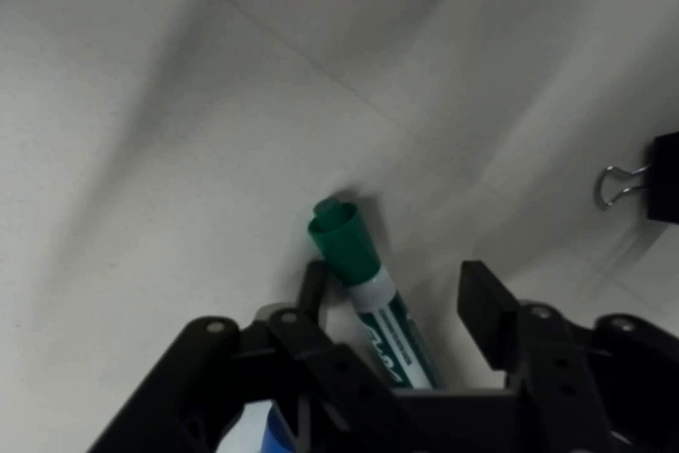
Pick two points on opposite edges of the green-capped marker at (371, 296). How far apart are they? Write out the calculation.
Real size: about 1.6 cm
Edges: (353, 306), (394, 286)
Size in the image = sqrt((394 - 353)^2 + (306 - 286)^2) = 46 px
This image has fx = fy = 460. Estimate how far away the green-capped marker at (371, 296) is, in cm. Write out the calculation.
Distance = focal length * real size / size in the image = 460 * 1.6 / 46 = 16.0 cm
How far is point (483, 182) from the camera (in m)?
0.162
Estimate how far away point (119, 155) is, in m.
0.138
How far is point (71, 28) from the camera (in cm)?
12.3
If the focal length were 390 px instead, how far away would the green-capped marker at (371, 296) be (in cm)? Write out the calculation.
Distance = focal length * real size / size in the image = 390 * 1.6 / 46 = 13.6 cm
